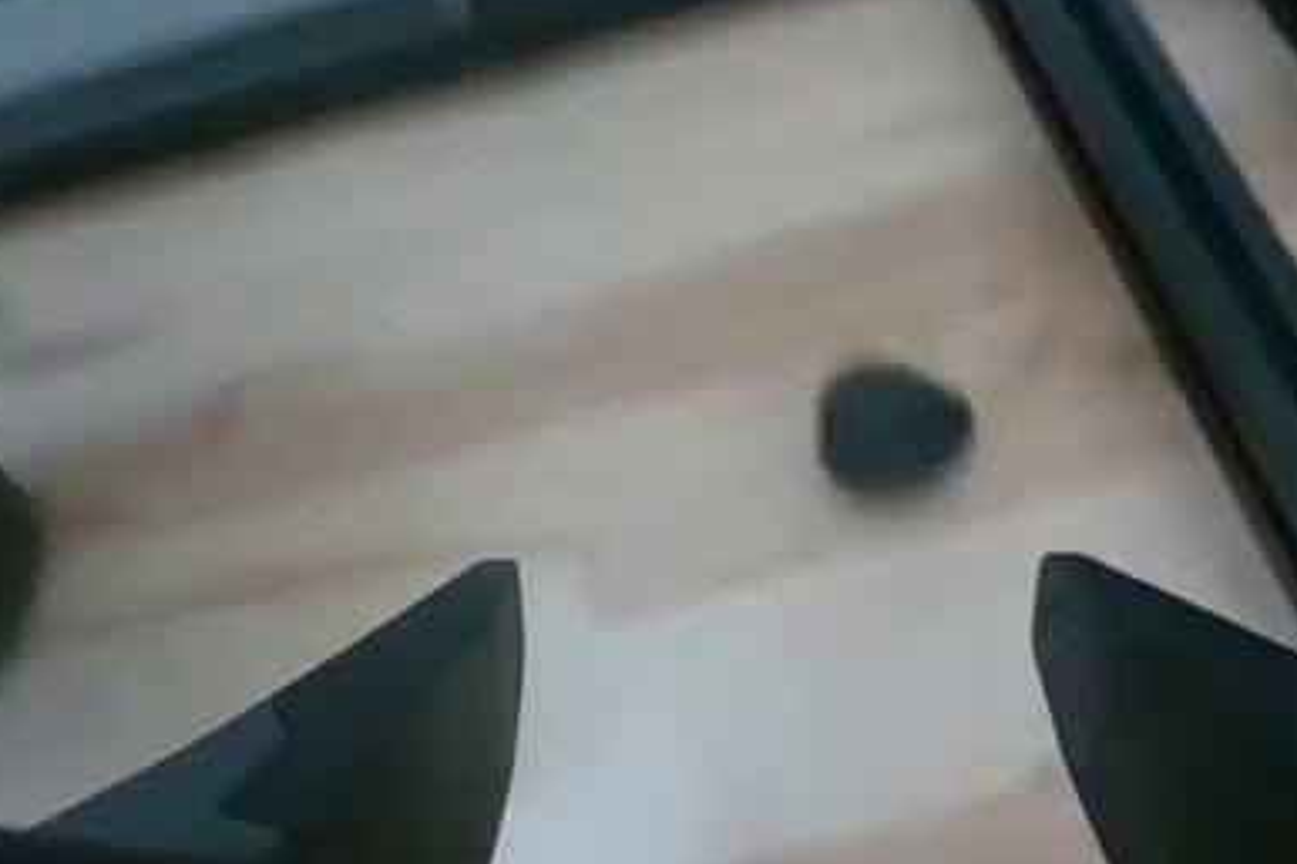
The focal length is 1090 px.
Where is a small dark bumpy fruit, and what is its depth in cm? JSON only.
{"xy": [895, 421], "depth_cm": 19.1}
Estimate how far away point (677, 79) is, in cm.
24.8
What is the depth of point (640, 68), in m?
0.25
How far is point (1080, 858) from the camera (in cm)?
16.3
